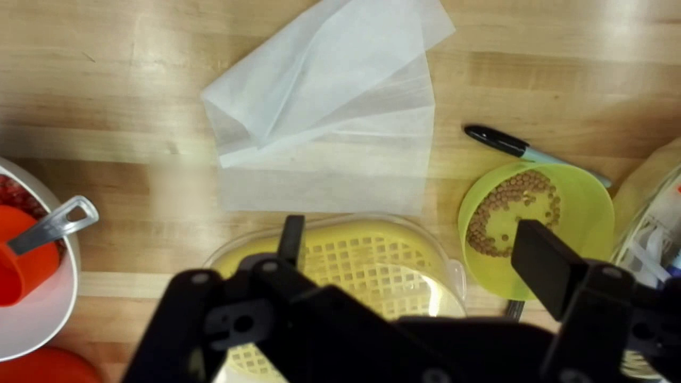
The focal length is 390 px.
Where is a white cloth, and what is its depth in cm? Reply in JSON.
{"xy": [330, 107], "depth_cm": 31.6}
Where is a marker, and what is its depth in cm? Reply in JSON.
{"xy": [500, 140], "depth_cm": 32.2}
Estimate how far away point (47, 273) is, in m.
0.29
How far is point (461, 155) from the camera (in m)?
0.34
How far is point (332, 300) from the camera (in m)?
0.09
